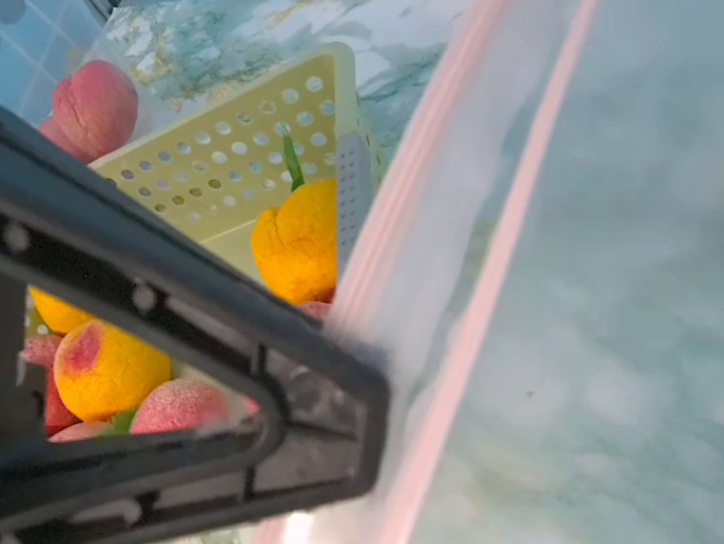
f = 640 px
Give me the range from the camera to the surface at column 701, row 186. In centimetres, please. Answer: 31 cm
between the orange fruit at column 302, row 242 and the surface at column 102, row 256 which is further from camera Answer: The orange fruit at column 302, row 242
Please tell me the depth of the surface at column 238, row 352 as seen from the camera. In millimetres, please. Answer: 74 mm
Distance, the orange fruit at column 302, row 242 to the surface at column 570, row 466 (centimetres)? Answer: 15 cm
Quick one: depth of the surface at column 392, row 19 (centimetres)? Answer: 47 cm
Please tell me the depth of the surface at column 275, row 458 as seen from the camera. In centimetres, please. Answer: 8 cm
